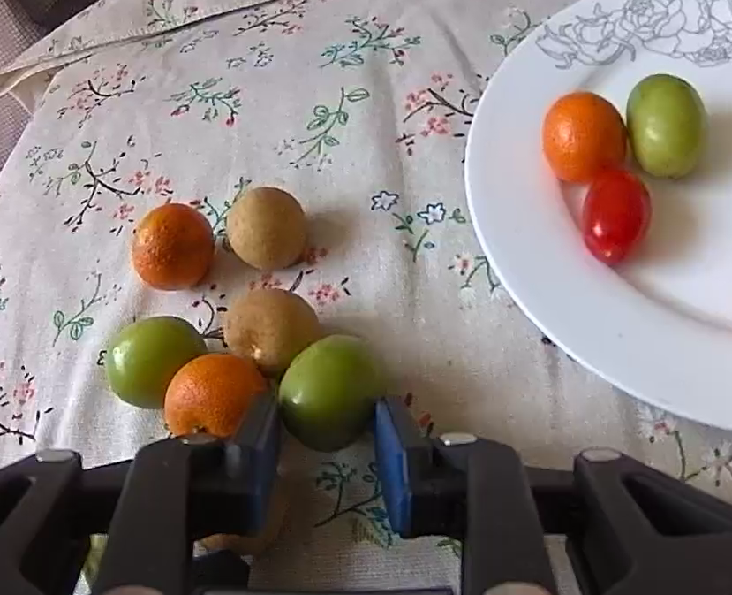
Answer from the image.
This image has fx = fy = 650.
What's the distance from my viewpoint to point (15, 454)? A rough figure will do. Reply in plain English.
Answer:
The picture puts point (15, 454) at a depth of 21 cm.
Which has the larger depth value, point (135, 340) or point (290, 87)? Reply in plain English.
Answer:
Of point (135, 340) and point (290, 87), the one farther from the camera is point (290, 87).
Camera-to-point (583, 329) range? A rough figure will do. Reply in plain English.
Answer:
Along the camera's viewing axis, point (583, 329) is 17 cm out.
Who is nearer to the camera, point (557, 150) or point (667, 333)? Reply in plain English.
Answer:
Depth-wise, of point (557, 150) and point (667, 333), the nearer is point (667, 333).
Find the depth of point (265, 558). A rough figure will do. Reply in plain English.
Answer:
The range from the camera to point (265, 558) is 17 cm.
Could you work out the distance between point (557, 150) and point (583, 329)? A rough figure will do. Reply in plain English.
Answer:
The vector from point (557, 150) to point (583, 329) has a length of 6 cm.
